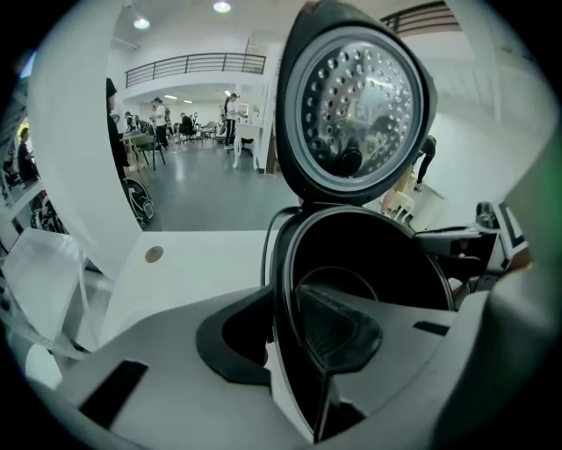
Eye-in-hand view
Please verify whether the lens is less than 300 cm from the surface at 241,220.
yes
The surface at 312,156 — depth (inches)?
6.4 in
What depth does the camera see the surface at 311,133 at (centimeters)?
14.1 cm
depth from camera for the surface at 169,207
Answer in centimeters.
126.9 cm
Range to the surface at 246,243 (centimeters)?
38.0 cm
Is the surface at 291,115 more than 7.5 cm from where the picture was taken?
yes
